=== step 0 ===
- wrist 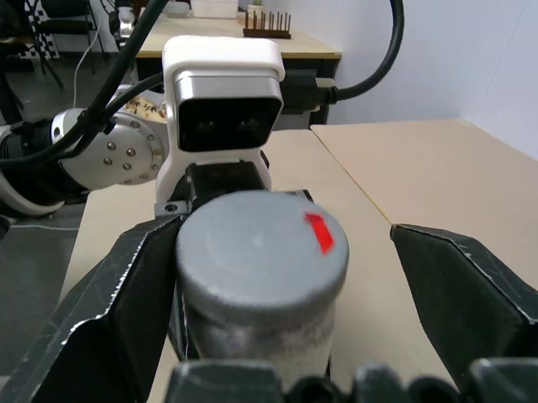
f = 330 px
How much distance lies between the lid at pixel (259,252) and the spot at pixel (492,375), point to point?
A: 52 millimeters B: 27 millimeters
A
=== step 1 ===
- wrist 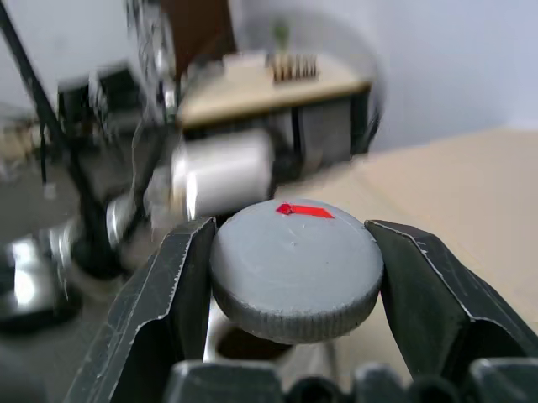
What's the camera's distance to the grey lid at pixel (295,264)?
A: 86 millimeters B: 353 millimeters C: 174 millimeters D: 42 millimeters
A
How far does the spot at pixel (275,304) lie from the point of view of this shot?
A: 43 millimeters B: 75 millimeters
B
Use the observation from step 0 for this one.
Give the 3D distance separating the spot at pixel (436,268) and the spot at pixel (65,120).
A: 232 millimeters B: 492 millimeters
A
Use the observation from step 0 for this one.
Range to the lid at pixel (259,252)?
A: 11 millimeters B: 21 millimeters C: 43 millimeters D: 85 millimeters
D
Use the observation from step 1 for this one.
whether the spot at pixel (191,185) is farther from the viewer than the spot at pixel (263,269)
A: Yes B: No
A
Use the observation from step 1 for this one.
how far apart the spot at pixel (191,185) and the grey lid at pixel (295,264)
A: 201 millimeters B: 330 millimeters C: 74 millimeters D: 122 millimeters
C
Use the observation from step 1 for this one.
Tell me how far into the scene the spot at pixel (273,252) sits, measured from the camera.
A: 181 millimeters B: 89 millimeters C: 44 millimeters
B
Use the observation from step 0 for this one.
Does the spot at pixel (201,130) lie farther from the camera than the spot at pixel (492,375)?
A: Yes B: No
A
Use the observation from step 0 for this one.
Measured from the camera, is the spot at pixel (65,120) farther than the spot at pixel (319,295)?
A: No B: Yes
B
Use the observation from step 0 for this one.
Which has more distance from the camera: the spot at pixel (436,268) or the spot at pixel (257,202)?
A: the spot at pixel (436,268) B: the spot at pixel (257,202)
B
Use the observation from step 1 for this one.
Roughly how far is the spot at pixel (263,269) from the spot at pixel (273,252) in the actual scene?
7 millimeters
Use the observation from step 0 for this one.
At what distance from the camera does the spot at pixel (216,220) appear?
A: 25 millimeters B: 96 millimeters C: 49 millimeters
B
